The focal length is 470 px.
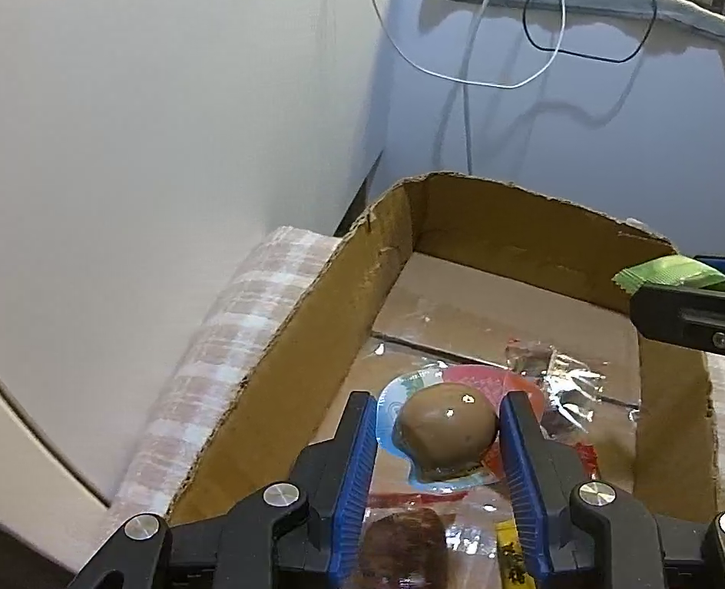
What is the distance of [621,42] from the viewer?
1.633 feet

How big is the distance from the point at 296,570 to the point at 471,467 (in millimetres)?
61

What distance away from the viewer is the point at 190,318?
26.7 centimetres

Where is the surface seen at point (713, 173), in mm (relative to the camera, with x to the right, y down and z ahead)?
(532, -187, 561)

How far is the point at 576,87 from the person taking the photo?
0.563m

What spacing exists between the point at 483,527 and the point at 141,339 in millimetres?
183

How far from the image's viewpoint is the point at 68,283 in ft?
0.535

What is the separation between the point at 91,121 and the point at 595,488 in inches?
7.75

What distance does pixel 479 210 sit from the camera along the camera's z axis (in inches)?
10.87

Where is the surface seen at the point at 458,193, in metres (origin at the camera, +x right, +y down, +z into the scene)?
(0.057, -0.061, 0.273)

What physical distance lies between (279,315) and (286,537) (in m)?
0.206

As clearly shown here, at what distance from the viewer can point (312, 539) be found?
0.238ft

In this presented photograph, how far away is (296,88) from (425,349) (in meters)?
0.227

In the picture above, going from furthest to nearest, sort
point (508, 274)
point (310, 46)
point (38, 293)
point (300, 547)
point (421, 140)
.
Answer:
point (421, 140) > point (310, 46) > point (508, 274) > point (38, 293) > point (300, 547)

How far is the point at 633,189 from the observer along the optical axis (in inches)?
24.72

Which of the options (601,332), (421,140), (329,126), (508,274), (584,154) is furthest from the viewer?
(421,140)

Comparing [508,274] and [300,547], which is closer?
[300,547]

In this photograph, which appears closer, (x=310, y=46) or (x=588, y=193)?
(x=310, y=46)

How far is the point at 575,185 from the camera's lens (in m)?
0.658

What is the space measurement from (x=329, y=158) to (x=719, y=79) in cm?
55.1

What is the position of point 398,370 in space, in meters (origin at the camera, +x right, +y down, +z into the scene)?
(0.018, 0.039, 0.240)

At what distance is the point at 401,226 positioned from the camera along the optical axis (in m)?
0.275
